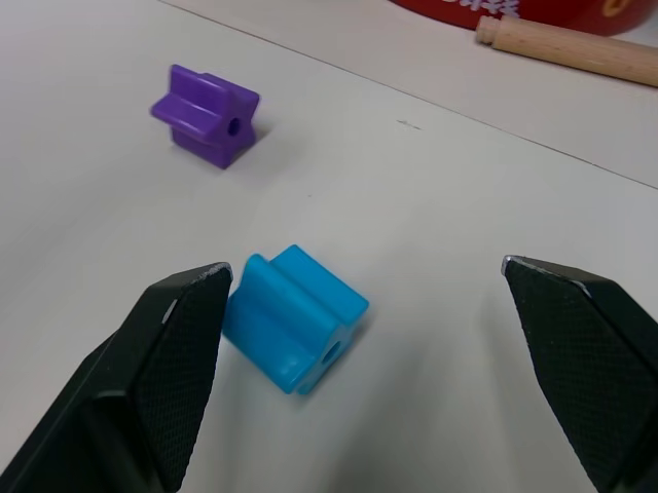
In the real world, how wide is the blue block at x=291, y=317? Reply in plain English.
About 1.3 in across.
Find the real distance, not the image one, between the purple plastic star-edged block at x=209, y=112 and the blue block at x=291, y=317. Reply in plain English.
My estimate is 3.7 in.
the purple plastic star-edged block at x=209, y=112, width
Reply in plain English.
I'd estimate 1.5 in.
